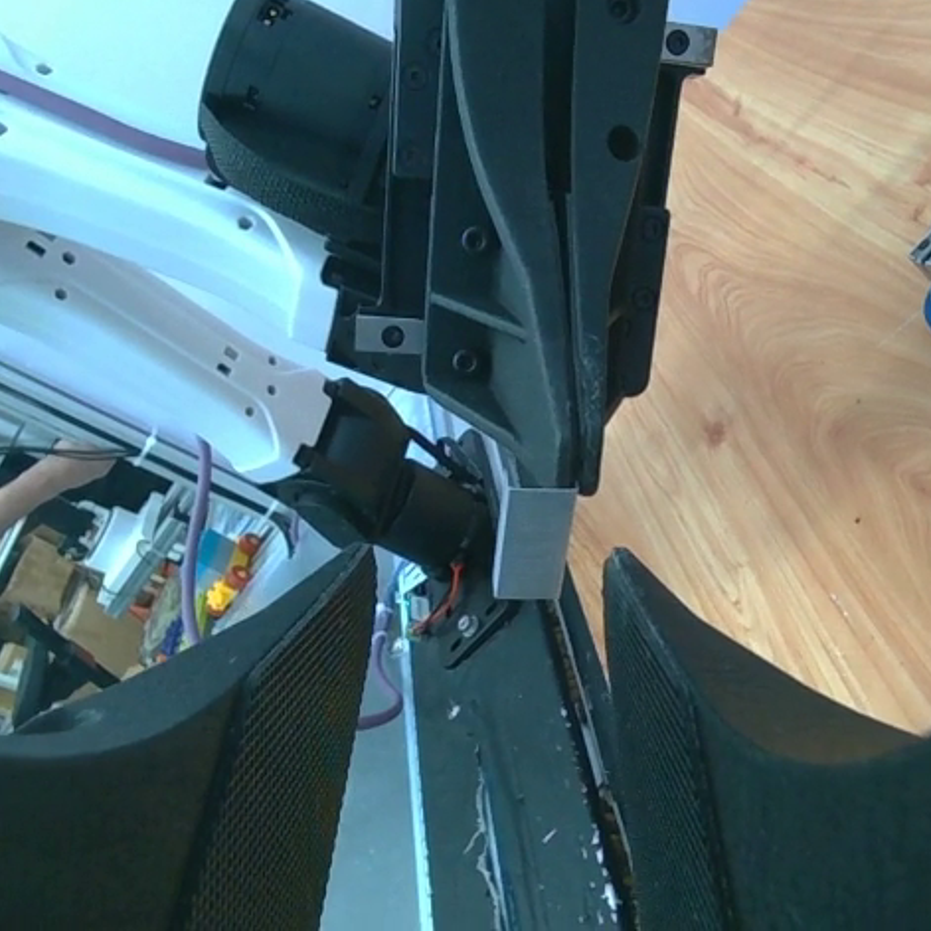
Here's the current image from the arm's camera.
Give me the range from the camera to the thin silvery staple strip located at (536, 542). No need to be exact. Approximately 15 centimeters.
